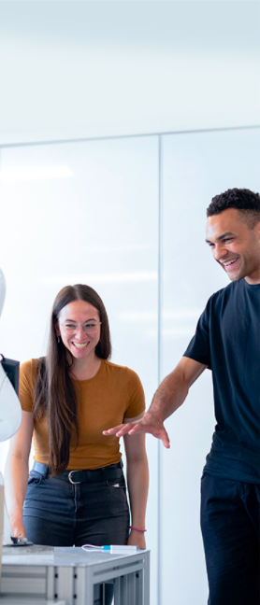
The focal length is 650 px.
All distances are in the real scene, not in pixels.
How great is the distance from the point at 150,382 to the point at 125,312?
376 millimetres

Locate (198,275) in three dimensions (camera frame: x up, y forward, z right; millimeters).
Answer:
(133, 3217, 342)

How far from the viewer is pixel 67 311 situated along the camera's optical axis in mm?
2242

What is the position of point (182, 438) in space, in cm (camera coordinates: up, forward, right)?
(-66, 314, 26)

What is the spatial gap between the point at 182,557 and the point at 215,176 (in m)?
1.87

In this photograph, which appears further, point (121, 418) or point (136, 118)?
point (136, 118)

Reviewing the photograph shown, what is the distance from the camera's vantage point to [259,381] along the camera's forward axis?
1.89 m

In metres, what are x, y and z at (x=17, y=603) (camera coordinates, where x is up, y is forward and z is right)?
(-0.59, 1.26, -0.22)

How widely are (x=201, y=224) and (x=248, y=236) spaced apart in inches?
49.6

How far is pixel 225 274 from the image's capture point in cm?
317

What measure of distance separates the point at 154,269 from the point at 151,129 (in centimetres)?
74

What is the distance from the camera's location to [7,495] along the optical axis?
2100mm

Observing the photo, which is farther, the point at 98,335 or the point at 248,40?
the point at 248,40

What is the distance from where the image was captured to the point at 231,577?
186 centimetres

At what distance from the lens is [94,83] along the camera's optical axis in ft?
10.1

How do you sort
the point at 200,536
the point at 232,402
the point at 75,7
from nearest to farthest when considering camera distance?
1. the point at 232,402
2. the point at 75,7
3. the point at 200,536

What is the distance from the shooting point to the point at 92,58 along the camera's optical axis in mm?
2832

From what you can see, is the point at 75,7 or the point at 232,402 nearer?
the point at 232,402

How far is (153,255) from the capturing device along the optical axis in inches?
129

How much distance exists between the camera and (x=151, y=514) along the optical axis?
3.12 metres

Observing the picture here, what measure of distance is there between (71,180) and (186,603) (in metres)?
2.20

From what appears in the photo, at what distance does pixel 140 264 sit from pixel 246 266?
1.37 meters

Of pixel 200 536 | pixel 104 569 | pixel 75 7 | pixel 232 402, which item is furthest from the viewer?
pixel 200 536
